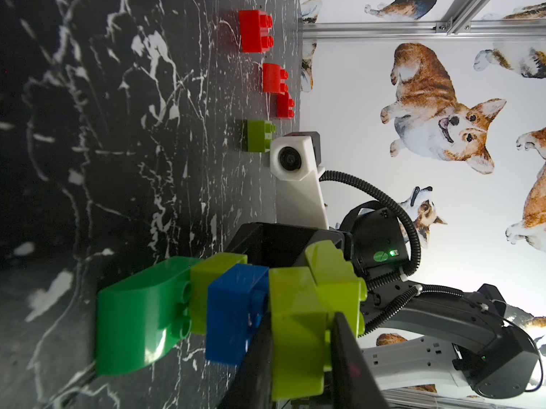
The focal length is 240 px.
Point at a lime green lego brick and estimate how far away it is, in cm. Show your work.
Position in the image: (299, 313)
Edges: (272, 334), (325, 332)
Apparent size = √((325 - 272)² + (334 - 332)²) = 53 px
Physical size ≈ 1.8 cm
Depth = focal length · physical size / apparent size = 240 · 1.8 / 53 = 8.2 cm
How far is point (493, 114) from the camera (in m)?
0.702
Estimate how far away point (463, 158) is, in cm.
71.7
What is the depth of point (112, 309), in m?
0.094
